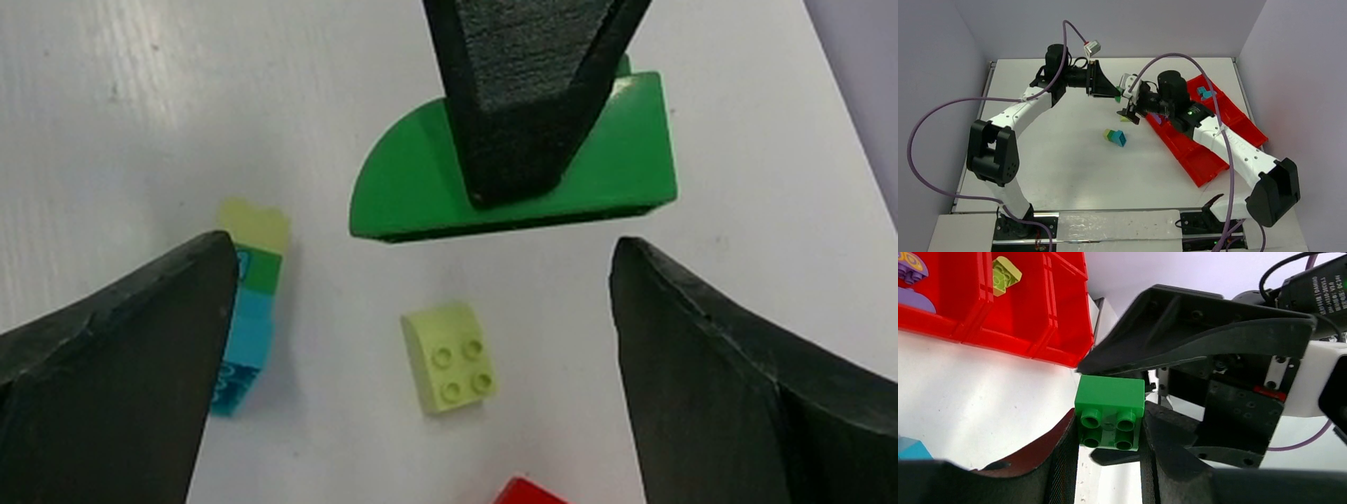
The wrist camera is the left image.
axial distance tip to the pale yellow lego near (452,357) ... 9 cm.
